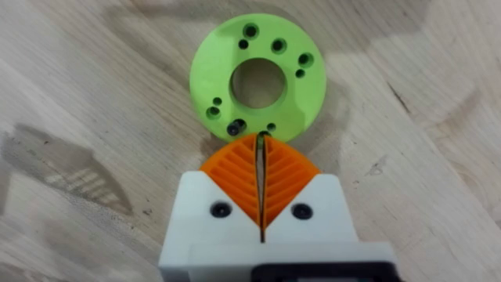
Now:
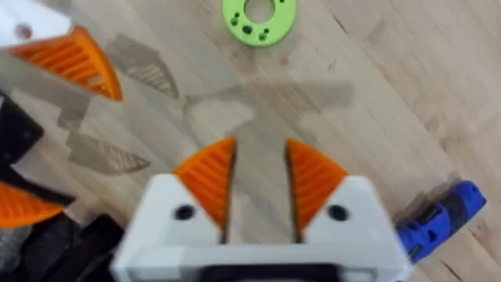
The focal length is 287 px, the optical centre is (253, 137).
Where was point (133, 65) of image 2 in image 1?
[53, 170]
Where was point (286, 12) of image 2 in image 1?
[307, 96]
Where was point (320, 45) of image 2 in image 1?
[363, 133]
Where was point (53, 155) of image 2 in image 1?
out of view
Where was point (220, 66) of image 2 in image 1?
[195, 168]
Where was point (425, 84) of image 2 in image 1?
out of view
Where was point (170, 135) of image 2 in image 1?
[127, 260]
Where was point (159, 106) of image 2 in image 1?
[105, 225]
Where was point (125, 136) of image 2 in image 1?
[61, 262]
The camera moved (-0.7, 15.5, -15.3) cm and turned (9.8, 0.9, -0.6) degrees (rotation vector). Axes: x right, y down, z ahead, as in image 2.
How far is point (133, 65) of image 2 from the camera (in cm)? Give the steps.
Match in image 1: (53, 170)
Lens distortion: small
With the camera's turn undone = (53, 170) rotated by (-9.8, -0.9, 0.6) degrees = (38, 220)
Disparity in y = 220 - 65 = 155 px
Pixels from centre = 220 - 137 = 83 px
Depth = (focal length * move down - pixels from centre * move ahead) / disparity = (287 * 15.5 - 83 * (-15.3)) / 155 = (4448.5 - (-1269.9)) / 155 = 5718.4 / 155 = 36.9 cm
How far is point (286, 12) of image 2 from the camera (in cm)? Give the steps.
Match in image 1: (307, 96)
Lens distortion: small
With the camera's turn undone = (307, 96) rotated by (-9.8, -0.9, 0.6) degrees = (302, 146)
Disparity in y = 146 - 12 = 134 px
Pixels from centre = 146 - 137 = 9 px
Depth = (focal length * move down - pixels from centre * move ahead) / disparity = (287 * 15.5 - 9 * (-15.3)) / 134 = (4448.5 - (-137.7)) / 134 = 4586.2 / 134 = 34.2 cm
